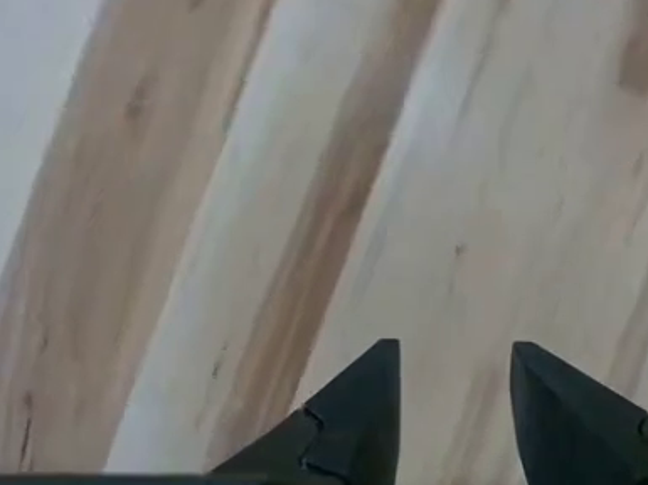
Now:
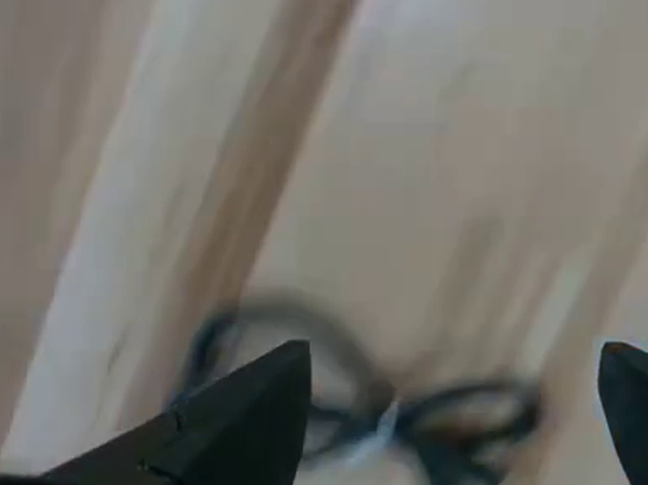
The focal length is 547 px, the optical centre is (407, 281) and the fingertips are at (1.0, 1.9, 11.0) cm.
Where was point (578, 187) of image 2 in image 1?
[577, 335]
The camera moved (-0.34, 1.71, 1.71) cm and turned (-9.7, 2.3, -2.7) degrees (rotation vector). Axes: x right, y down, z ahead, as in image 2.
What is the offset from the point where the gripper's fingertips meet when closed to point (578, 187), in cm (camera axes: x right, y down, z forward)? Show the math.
Match in image 1: (577, 335)
Lens distortion: small
Corrected for the turn = (577, 335) rotated by (9.7, -2.3, 2.7) degrees = (552, 249)
Shift in y = 249 - 187 = 62 px
Pixels from centre = 249 - 281 = -32 px
Depth = (focal length × move down - pixels from centre × move ahead) / shift = (547 × 1.71 - (-32) × 1.71) / 62 = (935.37 - (-54.72)) / 62 = 990.09 / 62 = 16.0 cm
Right of the camera = (x - centre x) × depth / focal length = (578 - 407) × 16.0 / 547 = 5.0 cm
Down from the camera = (y - centre y) × depth / focal length = (187 - 281) × 16.0 / 547 = -2.7 cm
Offset = (right, down, depth) - fingertips = (5.0, -2.7, 16.0) - (1.0, 1.9, 11.0) = (4.0, -4.6, 5.0) cm
Between the fingers? no
